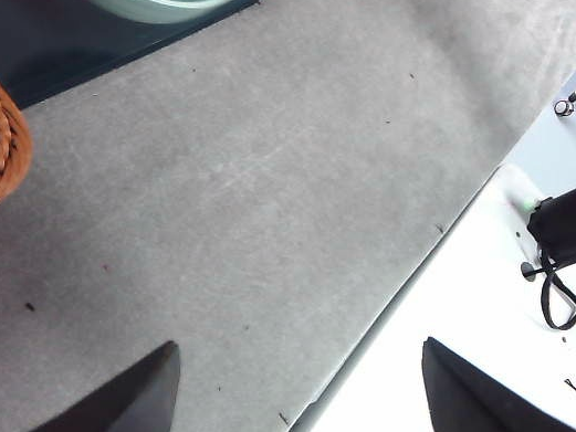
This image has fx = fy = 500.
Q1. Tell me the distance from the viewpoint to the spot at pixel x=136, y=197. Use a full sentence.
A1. The spot at pixel x=136, y=197 is at a depth of 31.6 cm.

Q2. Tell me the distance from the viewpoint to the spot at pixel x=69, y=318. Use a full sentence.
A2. The spot at pixel x=69, y=318 is at a depth of 27.3 cm.

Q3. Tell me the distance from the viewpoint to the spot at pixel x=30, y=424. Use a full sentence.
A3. The spot at pixel x=30, y=424 is at a depth of 24.7 cm.

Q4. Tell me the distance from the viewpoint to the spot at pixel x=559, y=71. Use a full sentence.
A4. The spot at pixel x=559, y=71 is at a depth of 64.9 cm.

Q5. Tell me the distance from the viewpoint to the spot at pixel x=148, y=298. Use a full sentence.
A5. The spot at pixel x=148, y=298 is at a depth of 29.6 cm.

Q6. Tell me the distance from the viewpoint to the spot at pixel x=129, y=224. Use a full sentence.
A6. The spot at pixel x=129, y=224 is at a depth of 30.8 cm.

